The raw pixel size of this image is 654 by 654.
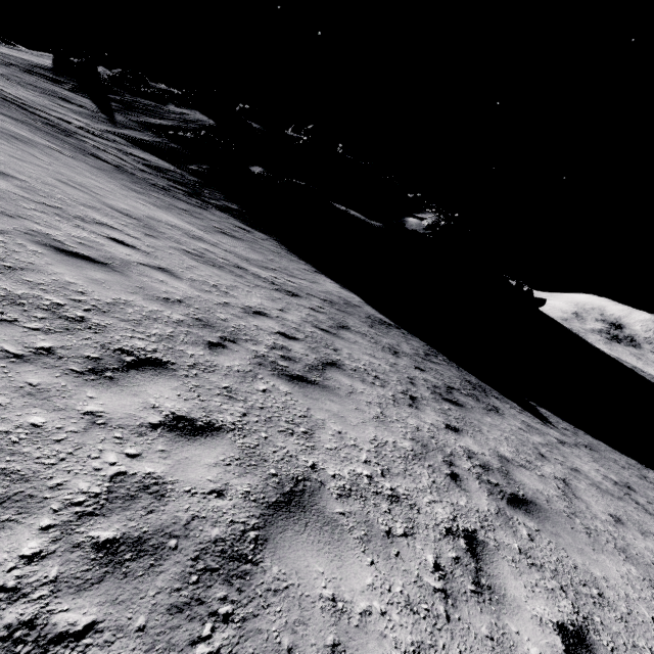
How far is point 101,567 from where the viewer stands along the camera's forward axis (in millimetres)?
1729

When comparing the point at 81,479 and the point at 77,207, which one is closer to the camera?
the point at 81,479

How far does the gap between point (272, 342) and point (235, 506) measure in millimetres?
3925

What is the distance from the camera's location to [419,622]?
2.39 meters

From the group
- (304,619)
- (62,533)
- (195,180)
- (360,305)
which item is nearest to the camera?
(62,533)

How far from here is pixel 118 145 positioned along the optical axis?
20359 mm

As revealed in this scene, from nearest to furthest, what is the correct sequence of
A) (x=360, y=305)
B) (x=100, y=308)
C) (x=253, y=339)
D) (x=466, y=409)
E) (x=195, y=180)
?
(x=100, y=308)
(x=253, y=339)
(x=466, y=409)
(x=360, y=305)
(x=195, y=180)

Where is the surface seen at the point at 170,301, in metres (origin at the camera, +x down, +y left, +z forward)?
(-0.42, 2.65, 5.52)

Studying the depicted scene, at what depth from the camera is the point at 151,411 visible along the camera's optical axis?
2.98 m

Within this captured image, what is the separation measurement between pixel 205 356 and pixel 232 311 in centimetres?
242

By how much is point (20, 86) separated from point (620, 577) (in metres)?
36.4

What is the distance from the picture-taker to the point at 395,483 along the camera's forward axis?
156 inches

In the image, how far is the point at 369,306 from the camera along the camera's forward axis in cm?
1712

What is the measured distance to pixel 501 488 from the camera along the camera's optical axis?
5465mm

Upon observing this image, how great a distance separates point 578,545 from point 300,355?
17.7 ft

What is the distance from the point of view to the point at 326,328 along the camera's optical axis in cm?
973

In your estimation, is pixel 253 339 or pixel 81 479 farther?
pixel 253 339

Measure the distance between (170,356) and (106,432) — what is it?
157cm

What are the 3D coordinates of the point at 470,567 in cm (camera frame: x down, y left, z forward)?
(239, -143, 325)

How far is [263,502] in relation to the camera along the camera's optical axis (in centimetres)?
268

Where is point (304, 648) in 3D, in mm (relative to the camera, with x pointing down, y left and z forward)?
(1832, 131, 1864)

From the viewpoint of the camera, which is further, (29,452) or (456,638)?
(456,638)

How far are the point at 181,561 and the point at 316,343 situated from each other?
5.88 metres
